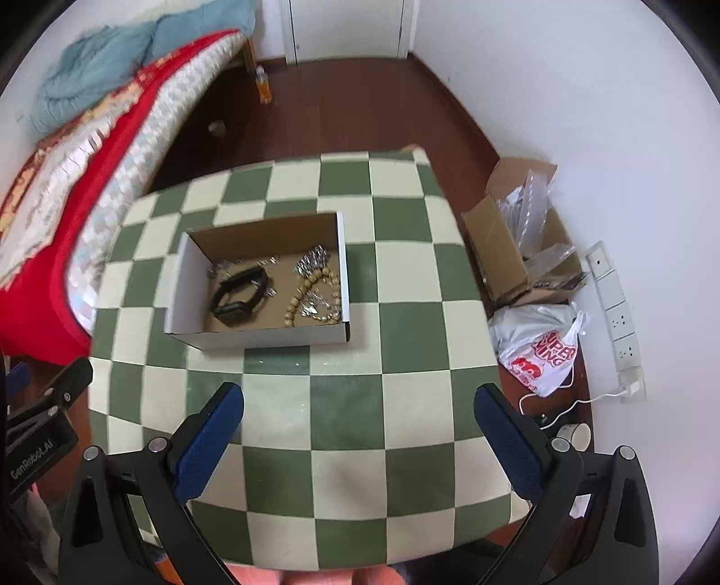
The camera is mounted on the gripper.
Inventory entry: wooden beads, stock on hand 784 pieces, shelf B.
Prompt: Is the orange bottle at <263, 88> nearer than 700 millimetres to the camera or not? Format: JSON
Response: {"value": false}

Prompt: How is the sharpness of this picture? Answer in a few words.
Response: Somewhat soft, but mostly clear.

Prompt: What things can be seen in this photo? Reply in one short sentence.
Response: A checkered table with a box of jewelry and a black wristband, a bed, a bottle, a cardboard box, a plastic bag, wall sockets and two gripper arms.

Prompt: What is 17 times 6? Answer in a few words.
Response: It is 102.

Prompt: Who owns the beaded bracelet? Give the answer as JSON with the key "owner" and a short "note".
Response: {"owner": null, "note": "The photo can't show who owns the bracelet."}

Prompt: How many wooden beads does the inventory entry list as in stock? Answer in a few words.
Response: 784 pieces

